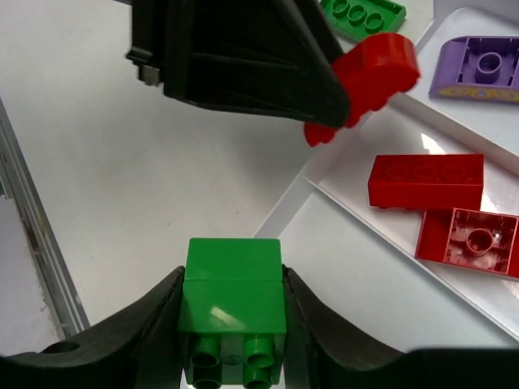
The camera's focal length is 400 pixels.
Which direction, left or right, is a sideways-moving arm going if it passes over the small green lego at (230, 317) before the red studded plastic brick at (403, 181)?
Right

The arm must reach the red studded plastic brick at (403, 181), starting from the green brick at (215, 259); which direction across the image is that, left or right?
Right

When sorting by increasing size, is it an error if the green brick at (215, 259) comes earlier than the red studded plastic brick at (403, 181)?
No

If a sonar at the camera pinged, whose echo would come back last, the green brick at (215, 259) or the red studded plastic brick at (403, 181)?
The red studded plastic brick

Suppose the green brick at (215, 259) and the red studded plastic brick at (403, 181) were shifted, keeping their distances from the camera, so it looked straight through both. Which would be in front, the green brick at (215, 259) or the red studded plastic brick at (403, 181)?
The green brick

